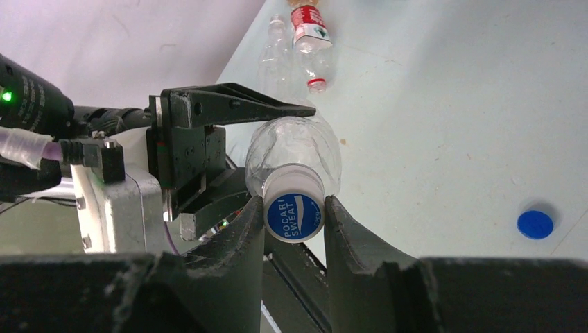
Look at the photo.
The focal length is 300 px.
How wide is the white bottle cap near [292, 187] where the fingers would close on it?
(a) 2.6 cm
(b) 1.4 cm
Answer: (a)
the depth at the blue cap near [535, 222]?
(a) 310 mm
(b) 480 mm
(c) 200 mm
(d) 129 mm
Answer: (a)
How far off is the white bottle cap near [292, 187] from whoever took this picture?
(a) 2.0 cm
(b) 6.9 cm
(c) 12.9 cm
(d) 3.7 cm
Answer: (c)
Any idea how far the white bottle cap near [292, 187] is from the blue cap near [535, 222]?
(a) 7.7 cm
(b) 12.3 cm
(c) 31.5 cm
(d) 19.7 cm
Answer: (c)
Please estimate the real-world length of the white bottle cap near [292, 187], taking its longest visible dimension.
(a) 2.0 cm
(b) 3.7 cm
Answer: (b)
